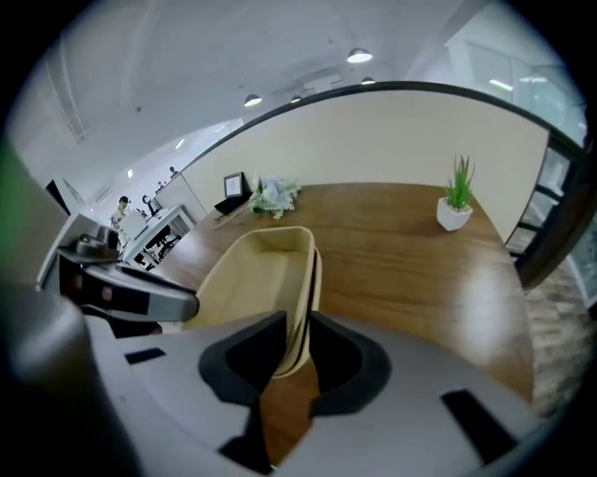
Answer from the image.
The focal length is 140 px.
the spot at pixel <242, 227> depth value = 40 cm
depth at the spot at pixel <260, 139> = 43 cm
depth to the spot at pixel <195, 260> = 36 cm
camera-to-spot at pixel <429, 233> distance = 20 cm
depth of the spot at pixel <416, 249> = 19 cm
